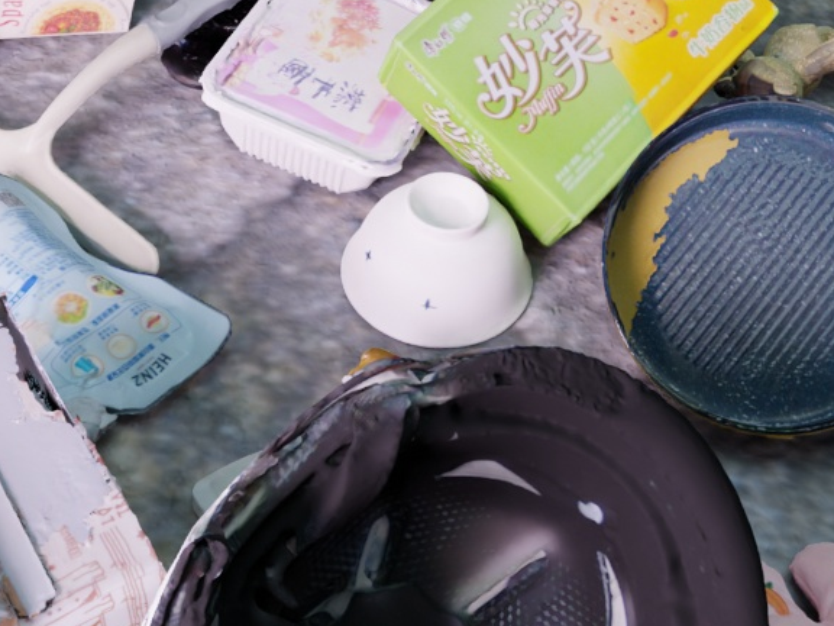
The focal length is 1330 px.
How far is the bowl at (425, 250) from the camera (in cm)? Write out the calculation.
Endpoints: (339, 269), (532, 269)
Physical size ≈ 11.6 cm
Apparent size = 532 - 339 = 193 px
Depth = focal length × physical size / apparent size = 1330 × 11.6 / 193 = 79.9 cm
